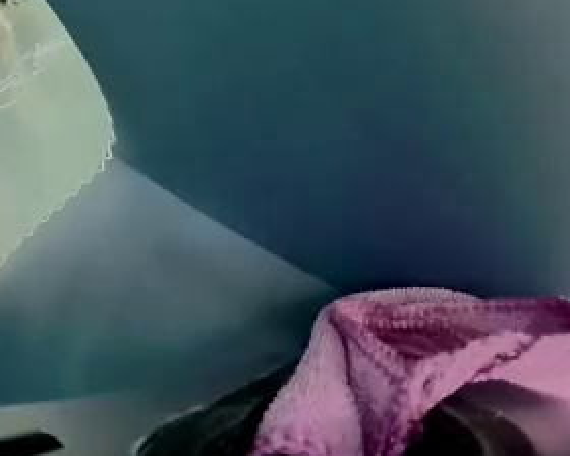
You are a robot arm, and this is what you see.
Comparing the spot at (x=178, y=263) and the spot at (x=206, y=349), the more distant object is the spot at (x=178, y=263).
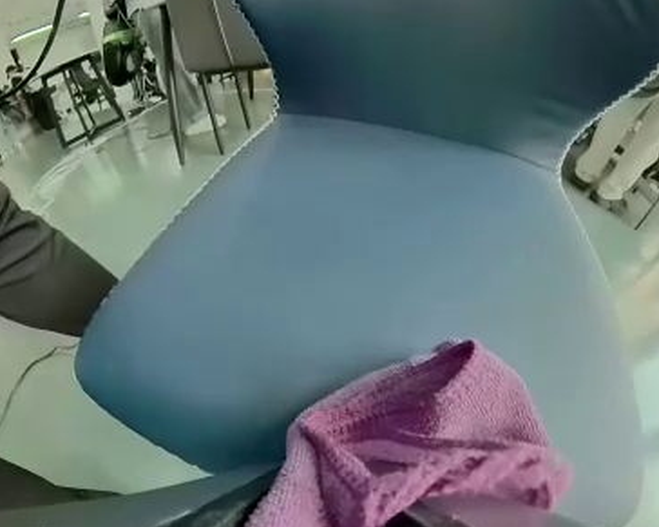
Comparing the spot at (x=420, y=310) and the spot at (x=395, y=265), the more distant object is the spot at (x=395, y=265).
